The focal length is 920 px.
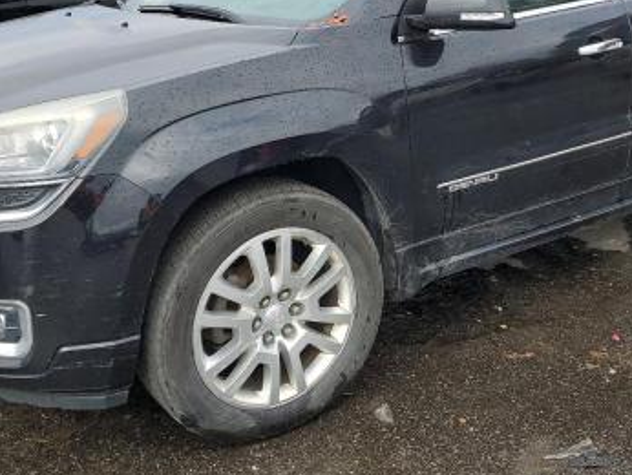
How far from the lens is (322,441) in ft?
10.1

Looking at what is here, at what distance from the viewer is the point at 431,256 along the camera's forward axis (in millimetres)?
3343

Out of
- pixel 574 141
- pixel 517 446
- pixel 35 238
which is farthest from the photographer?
pixel 574 141

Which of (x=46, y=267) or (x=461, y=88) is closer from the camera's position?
(x=46, y=267)

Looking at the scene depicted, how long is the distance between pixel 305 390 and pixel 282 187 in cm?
69

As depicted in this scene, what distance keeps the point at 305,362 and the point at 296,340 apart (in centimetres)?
14

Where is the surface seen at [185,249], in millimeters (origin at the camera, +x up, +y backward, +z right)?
(-33, -2734, -382)

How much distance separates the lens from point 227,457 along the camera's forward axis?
3.01m

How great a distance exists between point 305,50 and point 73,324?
3.63ft

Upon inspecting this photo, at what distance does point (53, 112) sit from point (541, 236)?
1998 millimetres

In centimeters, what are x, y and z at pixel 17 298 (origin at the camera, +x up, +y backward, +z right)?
(-17, -259, -82)

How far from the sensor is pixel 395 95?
3072 millimetres

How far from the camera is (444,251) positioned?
133 inches

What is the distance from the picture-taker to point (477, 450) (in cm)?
299

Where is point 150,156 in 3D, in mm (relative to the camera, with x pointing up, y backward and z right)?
(230, -2608, -465)

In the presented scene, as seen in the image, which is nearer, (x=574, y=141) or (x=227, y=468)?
(x=227, y=468)

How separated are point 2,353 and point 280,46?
124 cm

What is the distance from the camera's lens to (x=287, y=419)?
3.07m

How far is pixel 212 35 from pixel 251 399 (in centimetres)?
120

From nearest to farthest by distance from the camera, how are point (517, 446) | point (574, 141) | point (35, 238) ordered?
point (35, 238)
point (517, 446)
point (574, 141)

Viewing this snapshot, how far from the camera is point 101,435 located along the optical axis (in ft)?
10.4

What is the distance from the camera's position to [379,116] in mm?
3036
